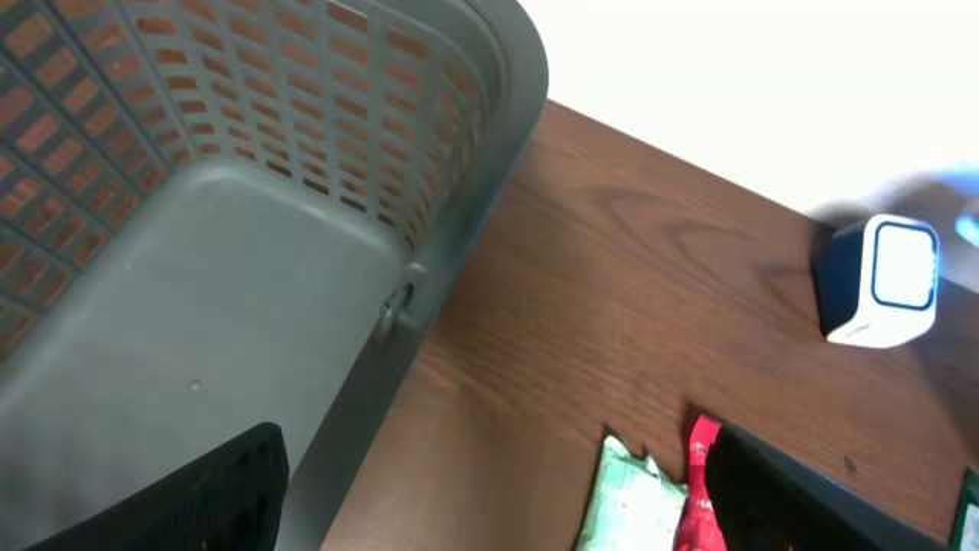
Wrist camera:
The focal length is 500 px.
Tell me the sideways offset of the grey basket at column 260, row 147 relative to the end effector. (Unit: cm)
Answer: Left by 20.1 cm.
